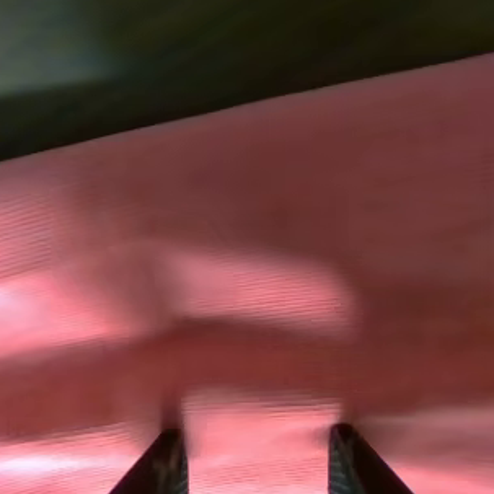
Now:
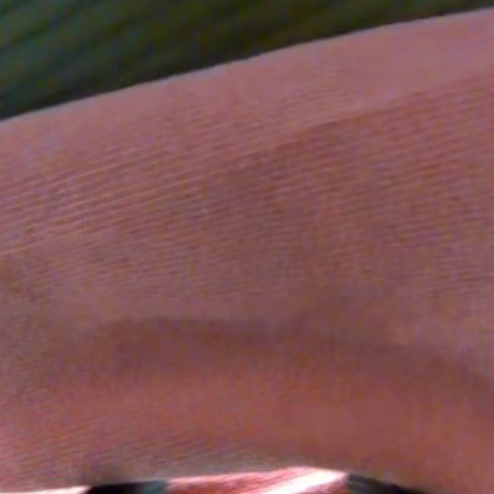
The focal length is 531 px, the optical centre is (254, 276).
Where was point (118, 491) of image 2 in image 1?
on the gripper
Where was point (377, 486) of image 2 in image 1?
on the gripper
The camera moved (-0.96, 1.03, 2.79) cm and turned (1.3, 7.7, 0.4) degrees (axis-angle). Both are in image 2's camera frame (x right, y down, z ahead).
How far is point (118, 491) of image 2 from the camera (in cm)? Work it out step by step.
Match in image 1: it moves with the camera, so can't triangulate
Depth ≈ 7.0 cm
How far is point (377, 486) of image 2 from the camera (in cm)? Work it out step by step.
Match in image 1: it moves with the camera, so can't triangulate
Depth ≈ 7.5 cm
